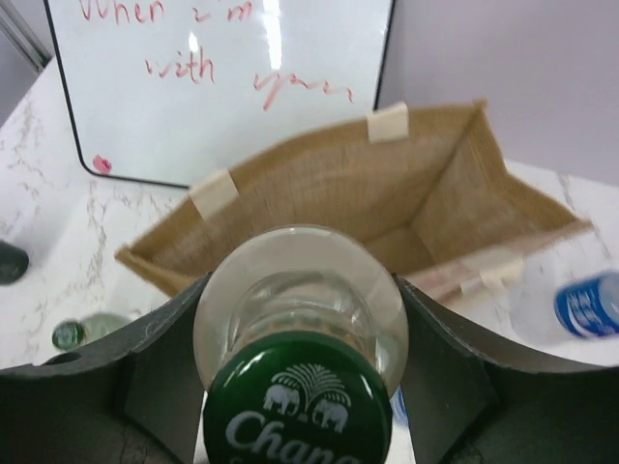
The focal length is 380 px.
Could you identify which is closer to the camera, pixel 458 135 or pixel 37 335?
pixel 458 135

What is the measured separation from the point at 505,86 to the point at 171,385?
554mm

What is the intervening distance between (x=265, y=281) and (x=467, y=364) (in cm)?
6.0

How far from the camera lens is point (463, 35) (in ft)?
1.480

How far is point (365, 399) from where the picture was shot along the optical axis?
0.078 m

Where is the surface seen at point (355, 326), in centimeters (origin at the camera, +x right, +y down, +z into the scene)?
(1.3, 2.5, 10.0)

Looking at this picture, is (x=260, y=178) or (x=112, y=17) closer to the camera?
(x=260, y=178)

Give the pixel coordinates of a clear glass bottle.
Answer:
(301,291)

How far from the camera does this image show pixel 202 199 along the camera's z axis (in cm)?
30.0

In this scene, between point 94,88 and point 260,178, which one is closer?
point 260,178

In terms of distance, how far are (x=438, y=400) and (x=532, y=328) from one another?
0.509 metres

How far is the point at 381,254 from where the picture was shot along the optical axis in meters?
0.538

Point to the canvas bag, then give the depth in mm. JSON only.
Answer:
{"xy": [319, 178], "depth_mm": 382}

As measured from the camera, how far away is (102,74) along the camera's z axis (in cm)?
49.1

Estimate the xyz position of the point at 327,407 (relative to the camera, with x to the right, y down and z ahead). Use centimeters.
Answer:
(0.4, 3.6, 7.8)

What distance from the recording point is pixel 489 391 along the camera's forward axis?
6.5 centimetres

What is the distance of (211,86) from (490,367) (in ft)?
1.607

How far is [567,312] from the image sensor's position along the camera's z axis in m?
0.405

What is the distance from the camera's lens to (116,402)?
0.067 metres
